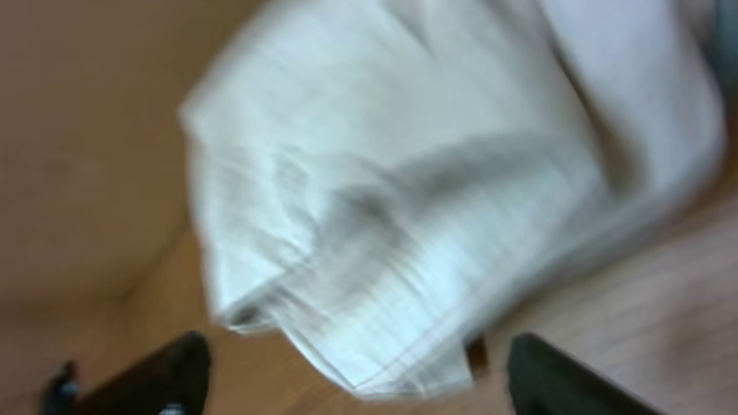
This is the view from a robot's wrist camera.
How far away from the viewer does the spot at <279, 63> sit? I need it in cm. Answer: 24cm
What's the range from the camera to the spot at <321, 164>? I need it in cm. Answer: 21cm
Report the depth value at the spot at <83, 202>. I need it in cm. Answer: 41cm
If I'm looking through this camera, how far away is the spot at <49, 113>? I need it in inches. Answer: 12in
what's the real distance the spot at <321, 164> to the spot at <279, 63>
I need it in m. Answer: 0.08m
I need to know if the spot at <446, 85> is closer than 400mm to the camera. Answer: yes
